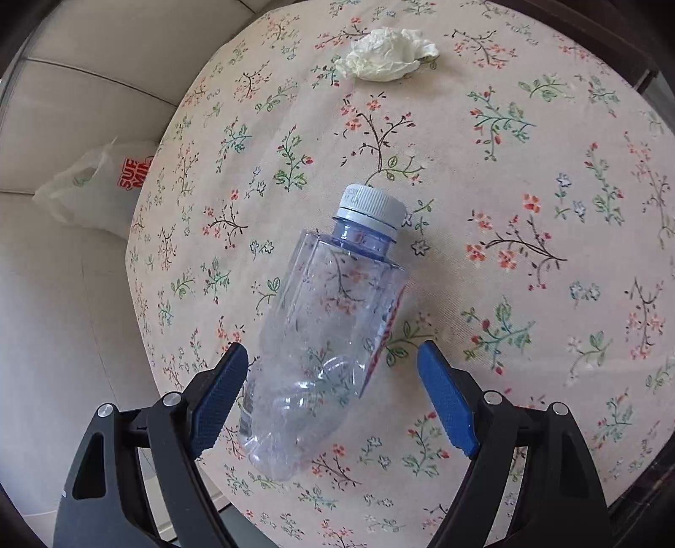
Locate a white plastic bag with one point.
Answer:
(98, 185)

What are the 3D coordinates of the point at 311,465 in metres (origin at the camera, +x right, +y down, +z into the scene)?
(-0.018, 0.153, 0.172)

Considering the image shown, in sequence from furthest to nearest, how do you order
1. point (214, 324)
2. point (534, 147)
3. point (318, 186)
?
point (214, 324) > point (318, 186) > point (534, 147)

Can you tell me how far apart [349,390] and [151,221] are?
0.325m

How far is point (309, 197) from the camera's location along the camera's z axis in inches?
6.73

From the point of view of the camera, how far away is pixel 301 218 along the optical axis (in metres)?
0.174

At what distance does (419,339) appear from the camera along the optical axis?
139 millimetres

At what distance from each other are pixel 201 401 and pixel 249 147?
0.659ft

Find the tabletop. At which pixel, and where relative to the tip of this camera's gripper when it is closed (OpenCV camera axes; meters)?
(527, 177), offset (0.111, -0.092, -0.022)

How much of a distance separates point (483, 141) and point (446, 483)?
0.734 feet

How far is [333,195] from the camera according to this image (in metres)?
0.162

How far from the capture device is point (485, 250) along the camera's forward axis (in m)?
0.123

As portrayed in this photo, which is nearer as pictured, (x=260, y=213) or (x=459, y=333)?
(x=459, y=333)

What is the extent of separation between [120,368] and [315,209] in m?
0.507

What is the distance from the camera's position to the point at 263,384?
127mm

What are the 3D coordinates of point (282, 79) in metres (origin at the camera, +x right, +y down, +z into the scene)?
(-0.046, -0.184, 0.184)

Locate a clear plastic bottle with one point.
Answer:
(327,337)

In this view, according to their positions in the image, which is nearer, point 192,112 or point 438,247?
point 438,247

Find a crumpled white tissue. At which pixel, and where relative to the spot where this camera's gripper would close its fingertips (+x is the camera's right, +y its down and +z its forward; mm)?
[386,58], offset (36, -180, -8)

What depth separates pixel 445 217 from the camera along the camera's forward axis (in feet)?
0.435

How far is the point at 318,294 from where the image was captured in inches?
4.34
